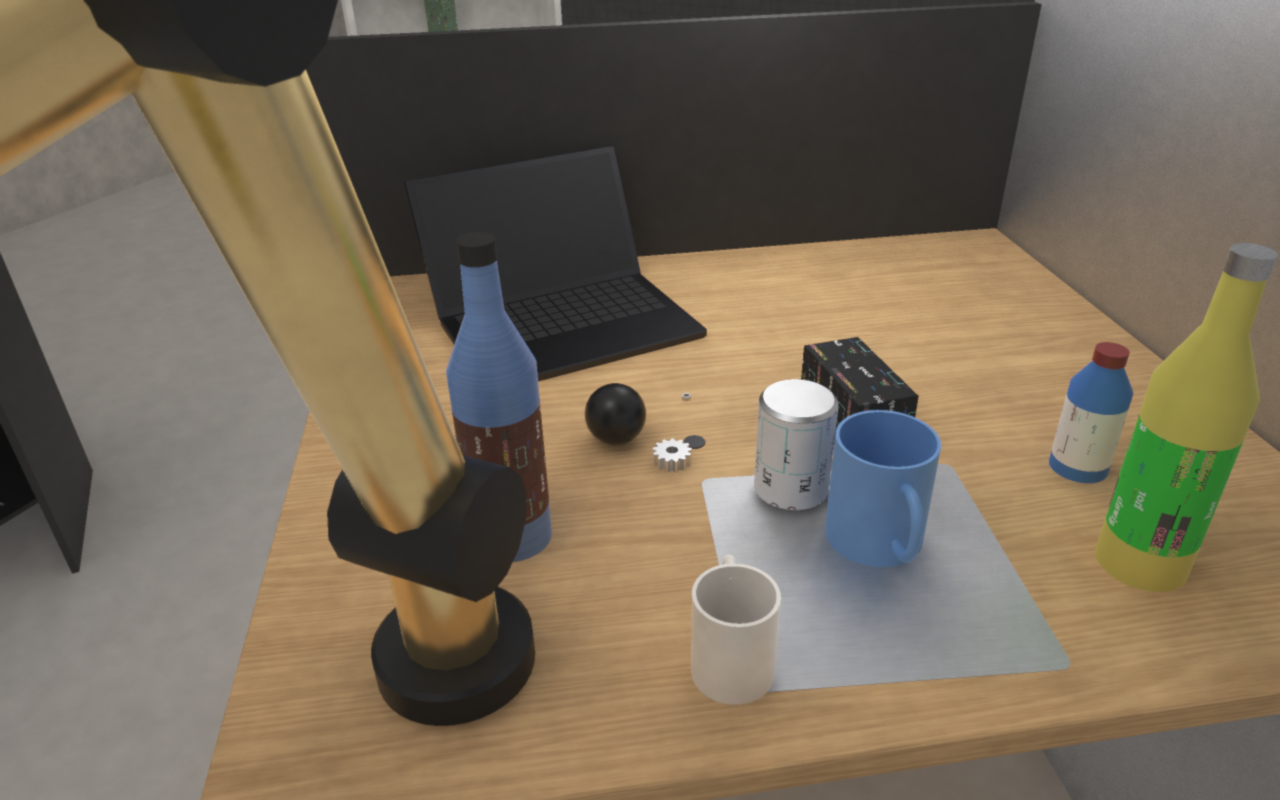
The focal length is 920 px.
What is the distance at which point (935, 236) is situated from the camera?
4.813ft

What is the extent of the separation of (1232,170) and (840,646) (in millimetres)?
698

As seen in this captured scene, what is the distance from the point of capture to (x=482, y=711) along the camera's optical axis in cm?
69.1

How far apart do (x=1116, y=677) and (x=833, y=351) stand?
1.404ft

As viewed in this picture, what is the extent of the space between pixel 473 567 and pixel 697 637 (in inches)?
7.12

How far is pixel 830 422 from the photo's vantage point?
850 millimetres

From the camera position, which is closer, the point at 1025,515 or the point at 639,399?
the point at 1025,515

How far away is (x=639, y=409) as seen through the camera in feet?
3.18

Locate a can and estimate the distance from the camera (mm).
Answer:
(795, 444), 851 mm

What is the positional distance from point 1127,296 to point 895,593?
636 mm

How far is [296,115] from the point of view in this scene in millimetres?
418

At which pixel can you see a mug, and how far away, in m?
(731, 648), 0.672 m

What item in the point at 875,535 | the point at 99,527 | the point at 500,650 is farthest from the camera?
the point at 99,527

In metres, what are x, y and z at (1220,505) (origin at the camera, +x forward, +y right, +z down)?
(0.893, 0.564, 0.102)

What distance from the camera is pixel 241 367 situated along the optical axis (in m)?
2.62

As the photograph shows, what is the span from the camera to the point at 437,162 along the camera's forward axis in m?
1.30

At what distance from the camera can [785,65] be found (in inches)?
51.22

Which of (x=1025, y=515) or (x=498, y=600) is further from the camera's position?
(x=1025, y=515)

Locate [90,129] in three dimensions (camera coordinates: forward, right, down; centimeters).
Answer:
(373.9, -223.4, -110.0)
